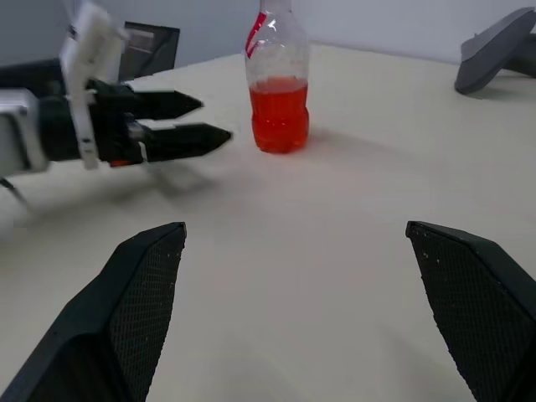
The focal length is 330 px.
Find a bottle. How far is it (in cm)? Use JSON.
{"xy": [278, 43], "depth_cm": 29.1}
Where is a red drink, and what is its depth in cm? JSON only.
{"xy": [278, 96], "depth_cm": 31.1}
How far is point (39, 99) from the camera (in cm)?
24.5
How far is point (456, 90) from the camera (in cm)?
46.2
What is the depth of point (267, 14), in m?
0.288
